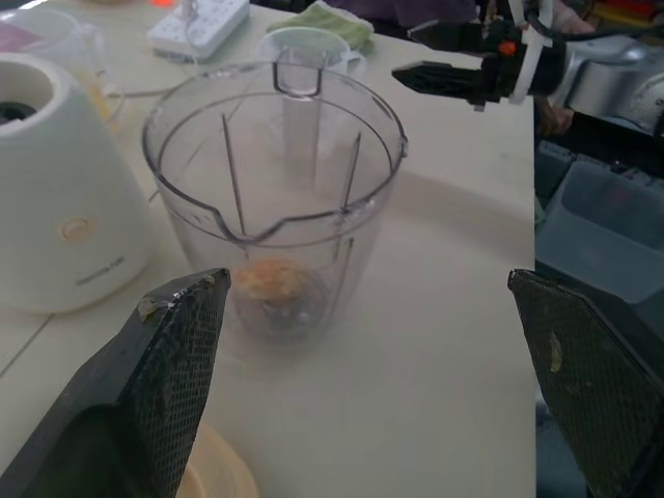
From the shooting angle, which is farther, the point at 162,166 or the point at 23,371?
the point at 23,371

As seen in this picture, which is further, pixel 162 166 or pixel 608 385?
pixel 162 166

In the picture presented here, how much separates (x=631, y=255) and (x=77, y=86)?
3.689 ft

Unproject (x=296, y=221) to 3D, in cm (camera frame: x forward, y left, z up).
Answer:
(16.6, 1.4, 1.2)

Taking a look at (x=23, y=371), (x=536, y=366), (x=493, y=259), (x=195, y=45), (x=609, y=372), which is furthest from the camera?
(x=195, y=45)

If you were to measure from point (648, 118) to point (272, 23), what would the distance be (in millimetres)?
529

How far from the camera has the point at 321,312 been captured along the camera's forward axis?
1.070 ft

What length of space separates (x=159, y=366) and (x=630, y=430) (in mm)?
72

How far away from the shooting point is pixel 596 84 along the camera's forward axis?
322 mm

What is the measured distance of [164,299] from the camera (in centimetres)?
7.3

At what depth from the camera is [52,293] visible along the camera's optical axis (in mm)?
306

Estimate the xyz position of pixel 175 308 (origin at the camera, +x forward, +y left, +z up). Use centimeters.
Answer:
(7.1, 2.7, -1.0)

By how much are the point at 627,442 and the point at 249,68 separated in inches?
9.50

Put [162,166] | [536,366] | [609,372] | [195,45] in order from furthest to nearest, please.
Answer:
[195,45] > [162,166] > [536,366] > [609,372]

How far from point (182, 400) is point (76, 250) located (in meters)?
0.272

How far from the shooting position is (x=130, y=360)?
0.197ft

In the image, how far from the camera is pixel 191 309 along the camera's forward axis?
3.01 inches

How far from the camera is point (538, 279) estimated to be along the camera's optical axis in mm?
88

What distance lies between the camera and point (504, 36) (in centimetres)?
33.7

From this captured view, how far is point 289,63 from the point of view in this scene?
241 mm

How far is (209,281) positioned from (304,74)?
19.3 cm

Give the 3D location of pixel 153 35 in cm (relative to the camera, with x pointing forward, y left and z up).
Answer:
(56.7, 24.9, 30.3)

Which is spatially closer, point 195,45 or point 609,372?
point 609,372
